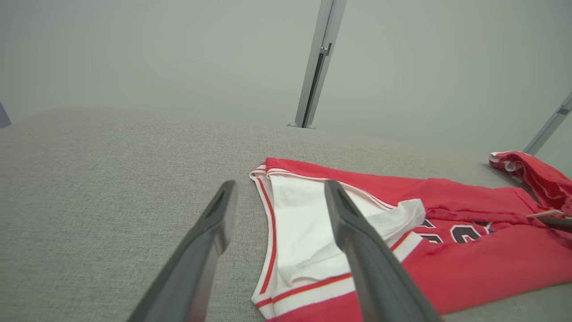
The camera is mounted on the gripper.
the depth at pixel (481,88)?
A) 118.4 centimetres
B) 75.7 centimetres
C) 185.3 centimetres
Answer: B
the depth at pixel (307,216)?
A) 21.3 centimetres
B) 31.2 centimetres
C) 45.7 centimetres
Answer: A
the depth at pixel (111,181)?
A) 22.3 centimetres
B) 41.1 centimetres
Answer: A
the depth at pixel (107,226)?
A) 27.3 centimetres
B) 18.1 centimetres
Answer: B
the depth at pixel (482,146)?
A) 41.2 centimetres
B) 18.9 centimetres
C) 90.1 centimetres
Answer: C
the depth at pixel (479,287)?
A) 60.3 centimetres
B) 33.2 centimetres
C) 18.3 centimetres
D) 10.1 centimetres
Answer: C
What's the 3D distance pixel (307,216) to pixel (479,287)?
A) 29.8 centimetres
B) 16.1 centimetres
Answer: B
